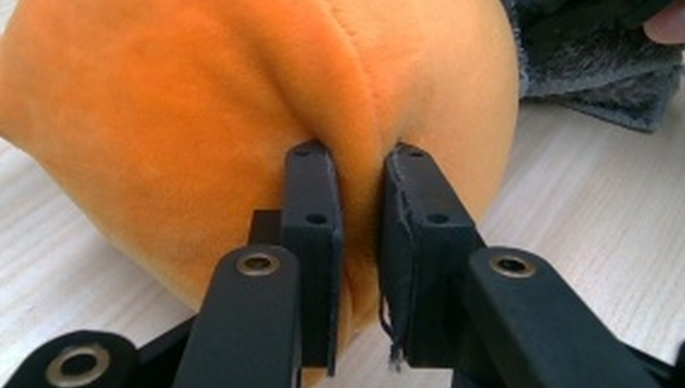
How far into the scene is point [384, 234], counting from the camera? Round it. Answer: 4 inches
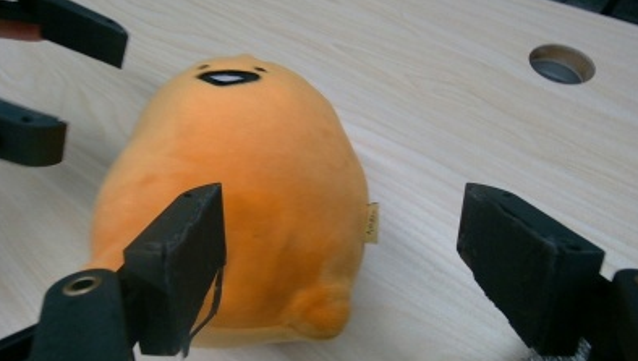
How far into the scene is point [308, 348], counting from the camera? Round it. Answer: 7 inches
